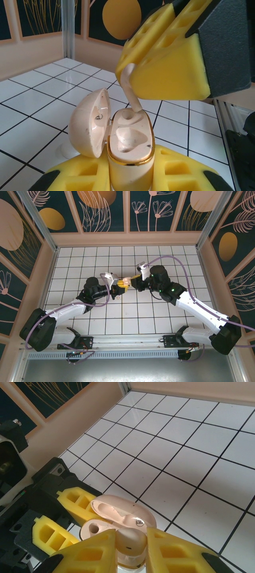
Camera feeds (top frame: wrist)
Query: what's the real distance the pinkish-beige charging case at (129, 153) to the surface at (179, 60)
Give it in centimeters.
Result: 4.6 cm or so.
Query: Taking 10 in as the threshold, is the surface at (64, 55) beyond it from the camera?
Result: yes
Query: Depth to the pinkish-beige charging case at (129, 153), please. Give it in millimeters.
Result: The pinkish-beige charging case at (129, 153) sits about 66 mm away.
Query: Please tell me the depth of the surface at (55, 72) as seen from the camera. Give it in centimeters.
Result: About 62.2 cm from the camera.
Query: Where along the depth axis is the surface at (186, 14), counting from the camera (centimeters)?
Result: Depth: 8.2 cm.
